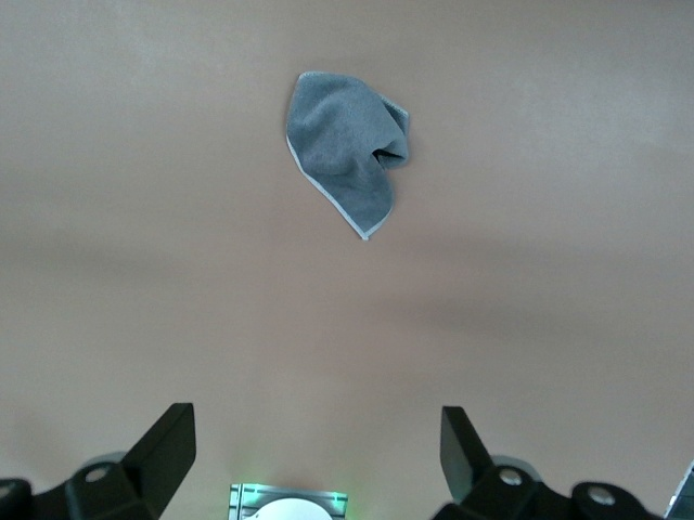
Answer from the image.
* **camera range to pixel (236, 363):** 24.7 inches
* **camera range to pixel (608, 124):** 21.2 inches
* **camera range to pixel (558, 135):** 21.3 inches
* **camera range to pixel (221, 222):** 22.0 inches
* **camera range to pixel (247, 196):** 21.7 inches
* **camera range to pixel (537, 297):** 24.1 inches
